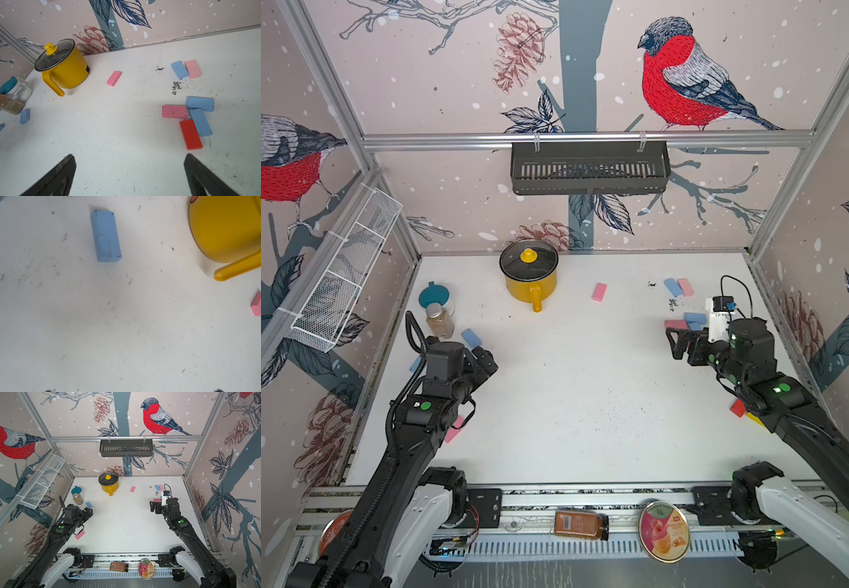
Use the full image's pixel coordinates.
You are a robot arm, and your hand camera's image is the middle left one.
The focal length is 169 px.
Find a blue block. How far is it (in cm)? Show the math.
Position in the image: (106, 235)
Edge pixels: (93, 237), (117, 233)
Span in the image = sqrt((117 - 93)^2 + (237 - 233)^2) = 24 px
Physical span ≈ 3.2 cm
Depth = focal length * physical span / span in the image = 169 * 3.2 / 24 = 22.5 cm
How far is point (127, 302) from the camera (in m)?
0.234
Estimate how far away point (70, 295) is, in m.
0.197
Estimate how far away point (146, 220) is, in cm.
27.2
